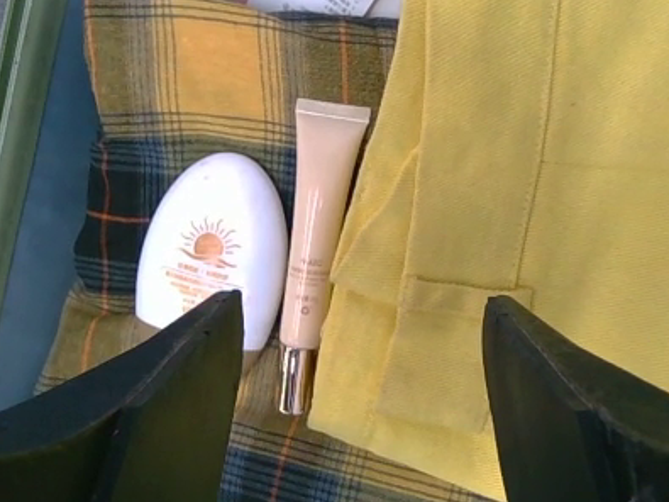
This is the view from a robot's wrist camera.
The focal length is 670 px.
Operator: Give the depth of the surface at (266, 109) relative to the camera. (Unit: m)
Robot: That's 0.254 m.
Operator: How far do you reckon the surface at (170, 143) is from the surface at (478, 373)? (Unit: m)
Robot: Somewhere around 0.153 m.
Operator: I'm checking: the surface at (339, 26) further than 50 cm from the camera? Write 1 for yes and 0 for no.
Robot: 0
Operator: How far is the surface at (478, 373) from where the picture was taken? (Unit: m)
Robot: Estimated at 0.234 m.
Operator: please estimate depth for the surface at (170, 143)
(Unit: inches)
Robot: Approximately 10.9 in.
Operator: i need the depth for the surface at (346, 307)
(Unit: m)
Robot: Looks like 0.245 m.
